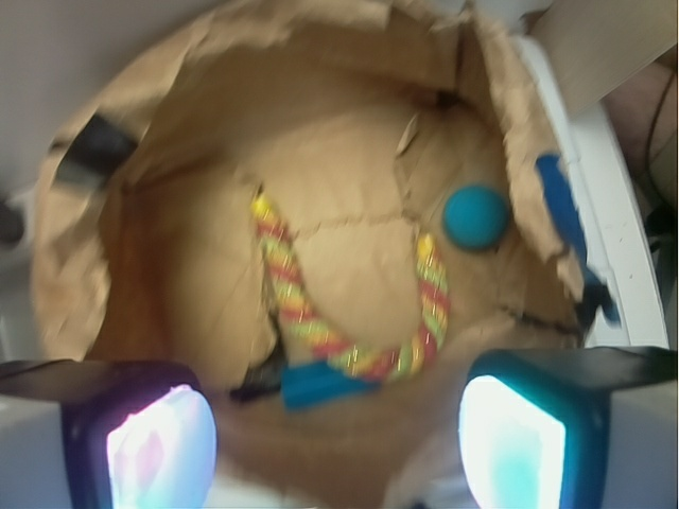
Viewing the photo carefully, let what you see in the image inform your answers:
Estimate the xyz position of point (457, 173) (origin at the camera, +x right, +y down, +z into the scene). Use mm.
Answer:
(95, -61, 244)

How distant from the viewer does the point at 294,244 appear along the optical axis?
249 mm

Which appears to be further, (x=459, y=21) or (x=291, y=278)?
(x=291, y=278)

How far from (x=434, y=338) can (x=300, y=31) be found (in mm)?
191

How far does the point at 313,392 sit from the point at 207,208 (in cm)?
14.7

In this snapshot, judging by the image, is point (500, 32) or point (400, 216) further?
point (400, 216)

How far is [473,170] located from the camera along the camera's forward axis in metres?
0.24

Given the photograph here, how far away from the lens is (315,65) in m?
0.22

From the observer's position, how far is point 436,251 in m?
0.23

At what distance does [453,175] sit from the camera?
0.24m

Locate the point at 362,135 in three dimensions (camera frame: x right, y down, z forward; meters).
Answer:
(0.029, -0.090, 0.252)

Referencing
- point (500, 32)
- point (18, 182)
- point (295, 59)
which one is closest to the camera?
point (500, 32)

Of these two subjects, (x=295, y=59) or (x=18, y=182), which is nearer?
(x=295, y=59)

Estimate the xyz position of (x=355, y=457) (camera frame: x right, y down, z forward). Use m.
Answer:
(0.023, 0.137, 0.238)

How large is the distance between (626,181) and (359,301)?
0.748ft

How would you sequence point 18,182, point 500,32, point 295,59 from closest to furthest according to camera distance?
1. point 500,32
2. point 295,59
3. point 18,182

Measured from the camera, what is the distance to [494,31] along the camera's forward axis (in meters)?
0.14

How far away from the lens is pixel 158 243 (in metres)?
0.25

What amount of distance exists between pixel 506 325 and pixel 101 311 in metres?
0.24

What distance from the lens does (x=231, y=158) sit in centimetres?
25.6

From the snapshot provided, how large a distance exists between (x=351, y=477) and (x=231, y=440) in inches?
3.46

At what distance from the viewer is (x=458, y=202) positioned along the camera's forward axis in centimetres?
22.2

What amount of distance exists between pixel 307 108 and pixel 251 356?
0.18 meters
